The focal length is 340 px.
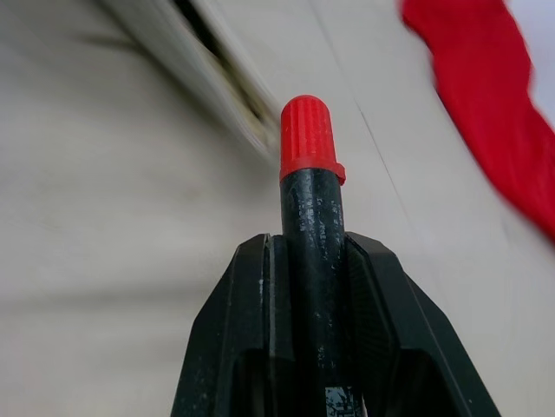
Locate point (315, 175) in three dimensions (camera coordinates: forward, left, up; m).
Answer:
(0.094, -0.012, 0.009)

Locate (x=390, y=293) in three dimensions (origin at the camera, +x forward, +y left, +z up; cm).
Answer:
(6.4, -2.2, -1.6)

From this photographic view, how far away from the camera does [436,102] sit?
42.1cm

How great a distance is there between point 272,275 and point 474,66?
50.7 cm

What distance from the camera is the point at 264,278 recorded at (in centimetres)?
7.2

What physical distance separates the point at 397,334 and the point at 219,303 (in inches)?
1.29

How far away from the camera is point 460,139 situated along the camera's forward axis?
0.408 m

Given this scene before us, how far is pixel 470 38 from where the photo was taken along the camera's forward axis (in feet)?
1.539

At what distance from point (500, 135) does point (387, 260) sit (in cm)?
44.0

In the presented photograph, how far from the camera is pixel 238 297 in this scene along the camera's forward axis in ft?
0.212

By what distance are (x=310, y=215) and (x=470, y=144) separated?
1.302 ft

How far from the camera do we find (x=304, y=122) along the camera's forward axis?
0.105 m

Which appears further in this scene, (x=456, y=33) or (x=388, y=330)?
(x=456, y=33)

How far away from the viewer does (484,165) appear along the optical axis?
0.396 meters

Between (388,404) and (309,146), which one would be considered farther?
(309,146)

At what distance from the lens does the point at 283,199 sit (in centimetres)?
9.7

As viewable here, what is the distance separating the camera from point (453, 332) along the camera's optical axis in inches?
2.40

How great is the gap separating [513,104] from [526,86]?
0.048m

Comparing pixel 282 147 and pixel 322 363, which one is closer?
pixel 322 363

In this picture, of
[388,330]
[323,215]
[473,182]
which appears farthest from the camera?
[473,182]

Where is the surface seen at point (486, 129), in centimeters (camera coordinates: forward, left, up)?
(41.2, -25.9, 9.5)

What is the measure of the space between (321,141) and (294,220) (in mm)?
27

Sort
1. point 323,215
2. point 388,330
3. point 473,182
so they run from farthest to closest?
point 473,182, point 323,215, point 388,330
